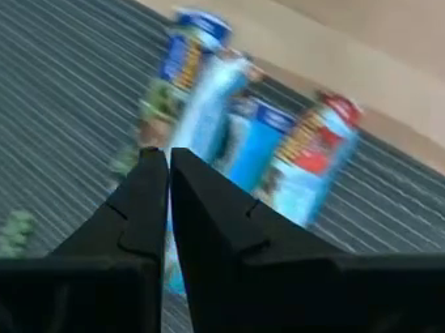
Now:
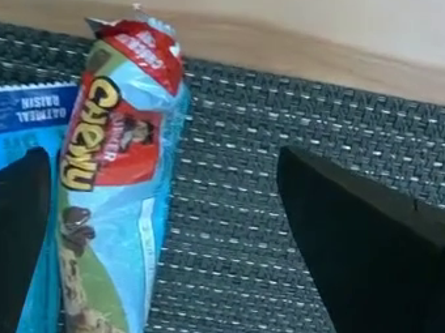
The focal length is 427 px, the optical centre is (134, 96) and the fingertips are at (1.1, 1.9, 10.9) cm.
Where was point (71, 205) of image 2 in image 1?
[276, 167]
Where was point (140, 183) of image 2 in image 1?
[315, 175]
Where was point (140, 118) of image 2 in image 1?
[328, 139]
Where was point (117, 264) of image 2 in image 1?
[289, 209]
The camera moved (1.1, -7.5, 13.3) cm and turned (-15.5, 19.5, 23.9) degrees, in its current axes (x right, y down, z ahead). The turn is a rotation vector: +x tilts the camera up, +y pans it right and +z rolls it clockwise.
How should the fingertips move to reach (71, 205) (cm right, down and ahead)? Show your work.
In image 1: (276, 167)
Lens distortion: small
With the camera's turn undone = (276, 167) rotated by (15.5, -19.5, -23.9) degrees = (121, 21)
Disparity in y = 21 - 205 = -184 px
Pixels from centre = 21 - 96 = -75 px
Depth = (focal length * move down - pixels from centre * move ahead) / disparity = (427 * (-7.5) - (-75) * 13.3) / (-184) = (-3202.5 - (-997.5)) / (-184) = -2205 / (-184) = 12.0 cm
Right of the camera = (x - centre x) * depth / focal length = (71 - 134) * 12.0 / 427 = -1.8 cm
Down from the camera = (y - centre y) * depth / focal length = (205 - 96) * 12.0 / 427 = 3.1 cm
Offset = (right, down, depth) - fingertips = (-1.8, 3.1, 12.0) - (1.1, 1.9, 10.9) = (-2.9, 1.2, 1.1) cm
Between the fingers? maybe
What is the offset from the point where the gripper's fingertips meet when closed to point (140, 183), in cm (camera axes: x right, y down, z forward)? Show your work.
In image 1: (315, 175)
Lens distortion: small
With the camera's turn undone = (315, 175) rotated by (15.5, -19.5, -23.9) degrees = (155, 14)
Disparity in y = 14 - 183 = -169 px
Pixels from centre = 14 - 96 = -82 px
Depth = (focal length * move down - pixels from centre * move ahead) / disparity = (427 * (-7.5) - (-82) * 13.3) / (-169) = (-3202.5 - (-1090.6)) / (-169) = -2111.9 / (-169) = 12.5 cm
Right of the camera = (x - centre x) * depth / focal length = (140 - 134) * 12.5 / 427 = 0.2 cm
Down from the camera = (y - centre y) * depth / focal length = (183 - 96) * 12.5 / 427 = 2.5 cm
Offset = (right, down, depth) - fingertips = (0.2, 2.5, 12.5) - (1.1, 1.9, 10.9) = (-0.9, 0.6, 1.6) cm
Between the fingers? maybe
